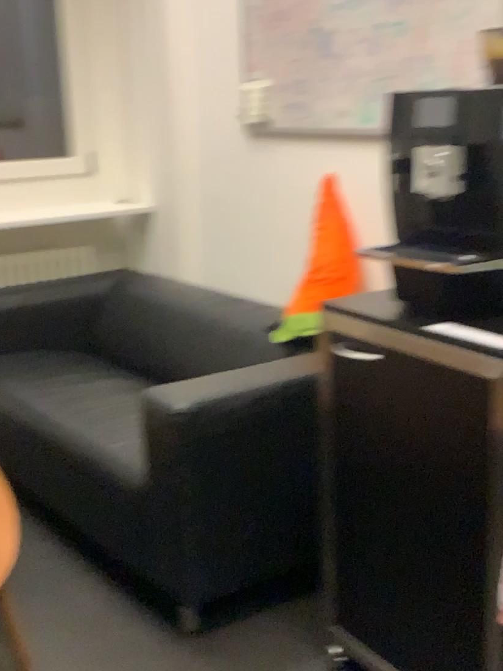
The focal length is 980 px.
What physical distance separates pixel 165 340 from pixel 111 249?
93cm

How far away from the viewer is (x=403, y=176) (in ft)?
6.40

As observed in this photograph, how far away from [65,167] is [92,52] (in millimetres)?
496

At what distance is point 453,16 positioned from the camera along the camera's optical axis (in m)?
2.48

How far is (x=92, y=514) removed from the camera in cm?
290

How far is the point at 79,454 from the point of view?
8.53ft

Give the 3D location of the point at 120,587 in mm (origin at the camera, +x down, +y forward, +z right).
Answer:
(717, 2775, -374)

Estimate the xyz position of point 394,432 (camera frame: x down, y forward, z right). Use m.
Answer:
(0.20, 2.08, 0.30)

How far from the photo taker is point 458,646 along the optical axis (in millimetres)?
1971

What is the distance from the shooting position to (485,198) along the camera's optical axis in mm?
2020

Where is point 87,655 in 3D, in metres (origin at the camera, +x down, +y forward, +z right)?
(0.80, 2.44, -0.41)

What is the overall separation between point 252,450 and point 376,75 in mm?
1158

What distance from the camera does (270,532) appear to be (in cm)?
247

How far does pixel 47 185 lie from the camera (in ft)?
13.7

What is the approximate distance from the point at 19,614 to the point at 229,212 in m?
1.61

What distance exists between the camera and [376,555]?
85.3 inches

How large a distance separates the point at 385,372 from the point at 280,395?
322 mm
